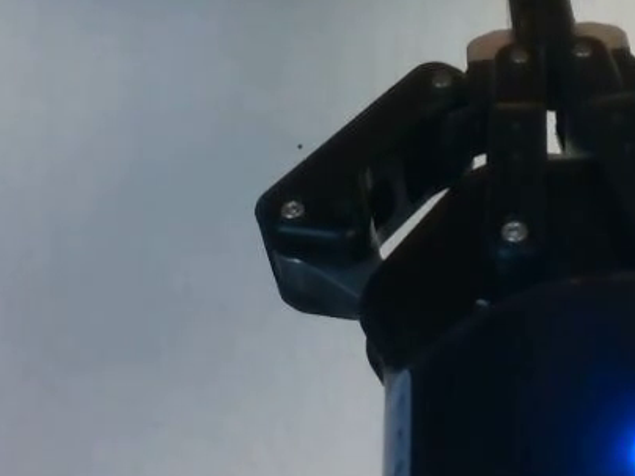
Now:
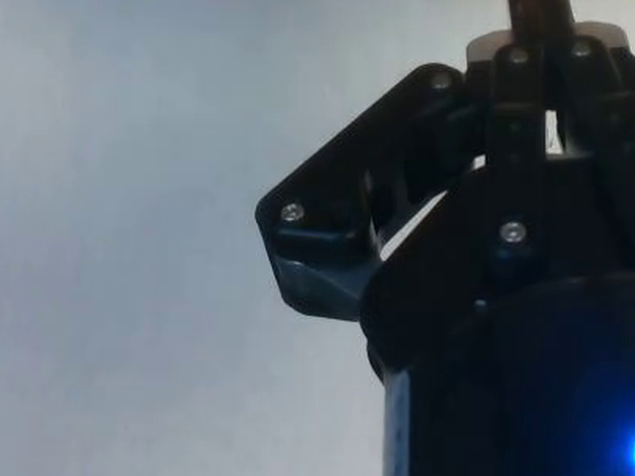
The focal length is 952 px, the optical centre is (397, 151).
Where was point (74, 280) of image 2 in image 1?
[51, 271]
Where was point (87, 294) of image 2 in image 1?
[65, 285]
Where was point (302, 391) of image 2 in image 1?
[294, 385]
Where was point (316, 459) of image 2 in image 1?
[309, 453]
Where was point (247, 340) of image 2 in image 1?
[235, 332]
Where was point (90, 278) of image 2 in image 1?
[67, 269]
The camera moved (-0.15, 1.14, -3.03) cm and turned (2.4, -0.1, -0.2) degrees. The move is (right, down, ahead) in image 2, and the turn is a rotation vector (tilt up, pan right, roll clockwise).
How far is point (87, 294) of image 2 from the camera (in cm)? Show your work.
Same point in image 1: (65, 285)
Lens distortion: small
Corrected for the turn = (65, 285) rotated by (-2.4, 0.1, 0.2) degrees = (64, 325)
Disparity in y = 325 - 294 = 31 px
Pixels from centre = 325 - 151 = 174 px
Depth = (focal length × move down - pixels from centre × move ahead) / disparity = (952 × 1.14 - 174 × (-3.03)) / 31 = (1085.28 - (-527.22)) / 31 = 1612.5 / 31 = 52.0 cm
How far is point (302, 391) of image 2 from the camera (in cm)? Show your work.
Same point in image 1: (294, 385)
Lens distortion: small
Corrected for the turn = (294, 385) rotated by (-2.4, 0.1, 0.2) degrees = (294, 427)
Disparity in y = 427 - 391 = 36 px
Pixels from centre = 427 - 151 = 276 px
Depth = (focal length × move down - pixels from centre × move ahead) / disparity = (952 × 1.14 - 276 × (-3.03)) / 36 = (1085.28 - (-836.28)) / 36 = 1921.56 / 36 = 53.4 cm
